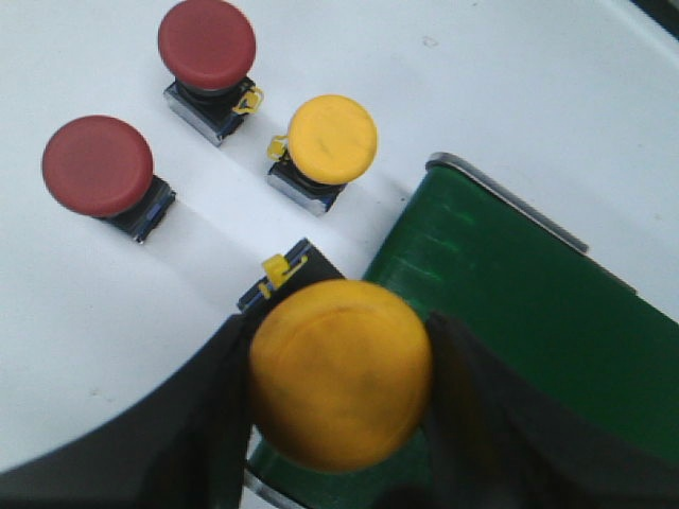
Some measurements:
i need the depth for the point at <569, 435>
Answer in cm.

7.4 cm

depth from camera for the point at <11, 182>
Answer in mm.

258 mm

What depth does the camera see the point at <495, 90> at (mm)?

323 mm

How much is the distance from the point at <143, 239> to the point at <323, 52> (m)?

0.146 m

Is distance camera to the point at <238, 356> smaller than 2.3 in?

no

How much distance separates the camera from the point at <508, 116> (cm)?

32.2 cm

